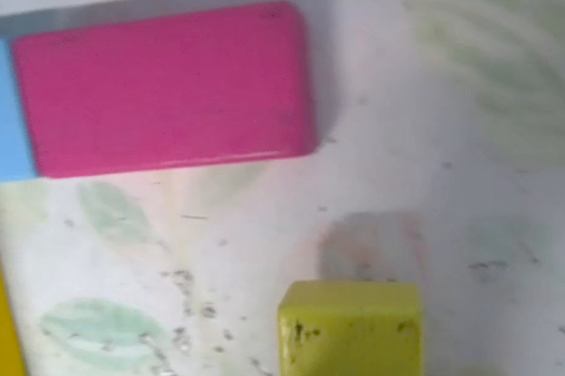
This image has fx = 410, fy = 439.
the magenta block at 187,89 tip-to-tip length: 2.4 in.
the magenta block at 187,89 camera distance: 3.3 in.
